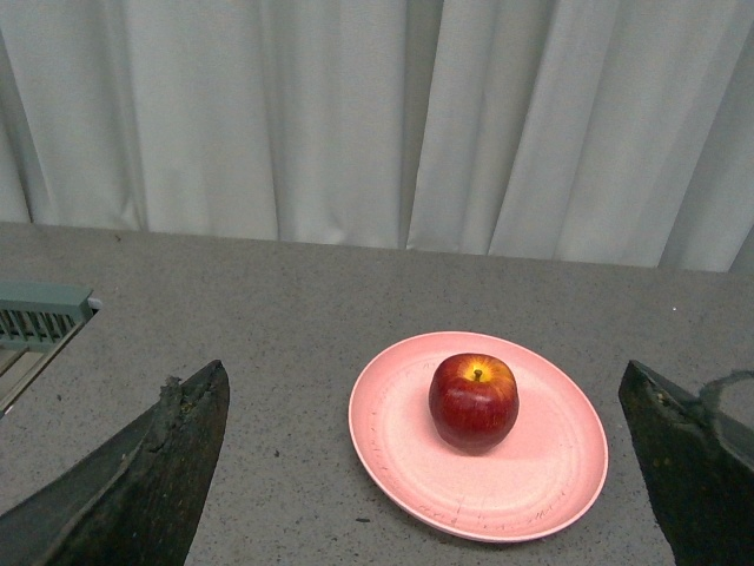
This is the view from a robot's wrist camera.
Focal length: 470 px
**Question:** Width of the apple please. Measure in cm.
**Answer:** I'd put it at 7.4 centimetres.

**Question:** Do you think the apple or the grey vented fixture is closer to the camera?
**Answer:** The apple sits closer.

